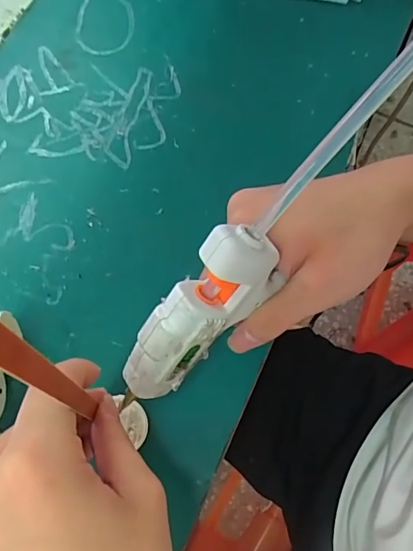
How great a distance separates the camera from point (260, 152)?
39.5cm

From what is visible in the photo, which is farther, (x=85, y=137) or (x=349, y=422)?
(x=349, y=422)

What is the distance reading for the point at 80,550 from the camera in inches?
5.47

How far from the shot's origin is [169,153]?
383mm

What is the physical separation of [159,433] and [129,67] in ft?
0.982

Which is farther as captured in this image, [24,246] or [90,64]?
[90,64]

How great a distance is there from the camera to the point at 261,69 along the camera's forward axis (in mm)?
417

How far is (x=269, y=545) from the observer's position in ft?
1.588

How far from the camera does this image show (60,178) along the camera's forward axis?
0.367 m

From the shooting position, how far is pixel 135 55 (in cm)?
42.3

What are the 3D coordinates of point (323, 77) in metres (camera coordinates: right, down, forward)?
(0.100, -0.160, 0.417)

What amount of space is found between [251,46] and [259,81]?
0.116 feet

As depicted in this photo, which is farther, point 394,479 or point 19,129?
point 19,129

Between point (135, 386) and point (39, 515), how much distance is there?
0.110m

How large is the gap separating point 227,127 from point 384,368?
0.920ft

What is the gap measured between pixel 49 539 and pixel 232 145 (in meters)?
0.325

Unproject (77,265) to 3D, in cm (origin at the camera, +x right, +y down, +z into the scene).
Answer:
(-9.1, -0.3, 33.8)

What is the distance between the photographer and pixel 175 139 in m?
0.385

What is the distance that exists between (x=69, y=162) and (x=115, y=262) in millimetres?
92

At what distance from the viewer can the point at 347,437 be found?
17.08 inches

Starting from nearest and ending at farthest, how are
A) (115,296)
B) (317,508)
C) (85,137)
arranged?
(115,296) → (85,137) → (317,508)

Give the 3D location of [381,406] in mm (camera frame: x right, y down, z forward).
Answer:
(175, 133, 433)

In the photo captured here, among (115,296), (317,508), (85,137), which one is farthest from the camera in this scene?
(317,508)
